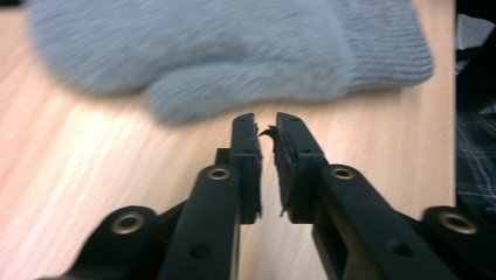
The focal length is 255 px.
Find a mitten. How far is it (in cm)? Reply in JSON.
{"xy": [234, 48], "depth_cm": 13.8}
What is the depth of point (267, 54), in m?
0.140
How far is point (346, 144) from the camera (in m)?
0.152
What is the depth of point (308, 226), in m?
0.130
